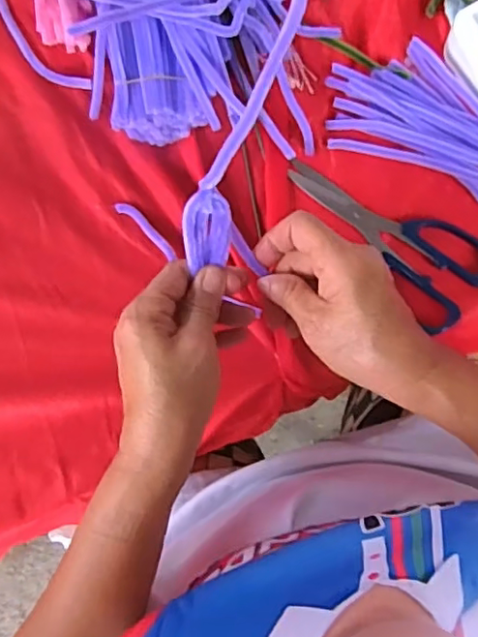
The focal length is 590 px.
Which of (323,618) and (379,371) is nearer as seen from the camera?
(323,618)

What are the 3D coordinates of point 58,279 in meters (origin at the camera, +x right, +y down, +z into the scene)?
(-0.138, -0.030, 0.447)

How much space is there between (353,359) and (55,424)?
0.738 feet

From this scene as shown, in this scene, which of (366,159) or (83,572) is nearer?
(83,572)

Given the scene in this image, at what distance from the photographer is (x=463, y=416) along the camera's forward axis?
1.040 feet

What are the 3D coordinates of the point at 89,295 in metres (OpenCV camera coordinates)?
(-0.114, -0.018, 0.445)

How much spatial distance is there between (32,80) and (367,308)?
0.34 metres

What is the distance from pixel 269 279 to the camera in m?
0.36

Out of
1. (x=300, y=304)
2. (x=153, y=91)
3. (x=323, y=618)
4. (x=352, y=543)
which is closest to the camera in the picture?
(x=323, y=618)

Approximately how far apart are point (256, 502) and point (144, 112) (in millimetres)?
294

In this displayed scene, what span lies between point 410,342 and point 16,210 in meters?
0.32

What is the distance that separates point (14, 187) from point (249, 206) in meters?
0.19

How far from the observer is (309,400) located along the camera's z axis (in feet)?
1.45

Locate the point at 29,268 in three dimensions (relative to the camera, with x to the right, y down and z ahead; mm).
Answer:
(-162, -39, 450)

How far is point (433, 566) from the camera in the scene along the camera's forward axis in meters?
0.21

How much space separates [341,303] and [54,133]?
28.5 centimetres

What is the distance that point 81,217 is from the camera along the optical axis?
458mm

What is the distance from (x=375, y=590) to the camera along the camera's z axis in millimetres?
212

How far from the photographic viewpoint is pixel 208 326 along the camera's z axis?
13.13 inches

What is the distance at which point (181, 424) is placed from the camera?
307 millimetres

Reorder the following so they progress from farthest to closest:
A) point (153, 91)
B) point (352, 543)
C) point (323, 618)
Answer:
point (153, 91) > point (352, 543) > point (323, 618)

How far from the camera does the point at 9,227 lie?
45.9 centimetres

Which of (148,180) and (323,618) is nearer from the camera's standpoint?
(323,618)
